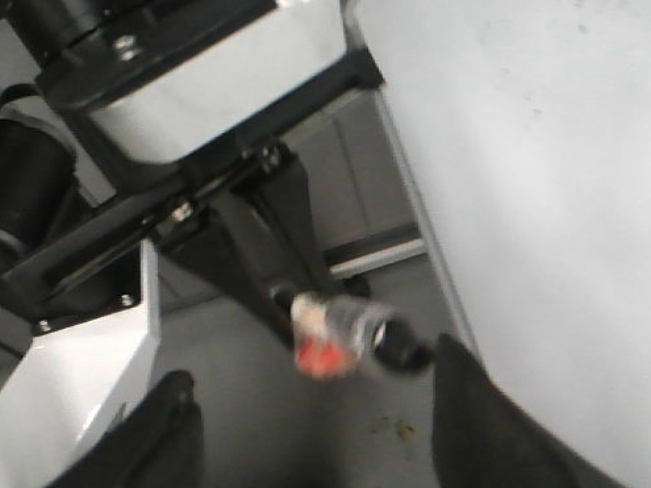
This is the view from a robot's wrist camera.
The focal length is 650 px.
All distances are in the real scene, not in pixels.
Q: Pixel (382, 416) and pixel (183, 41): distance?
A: 1139 mm
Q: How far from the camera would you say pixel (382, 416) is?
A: 1221 mm
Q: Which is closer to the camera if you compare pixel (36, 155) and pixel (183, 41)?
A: pixel (183, 41)
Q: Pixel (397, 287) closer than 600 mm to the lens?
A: no
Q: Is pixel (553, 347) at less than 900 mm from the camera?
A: yes
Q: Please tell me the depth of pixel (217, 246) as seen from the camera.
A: 232 mm
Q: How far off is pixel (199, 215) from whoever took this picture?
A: 229 mm
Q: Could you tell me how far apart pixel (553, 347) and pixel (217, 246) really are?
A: 289 mm
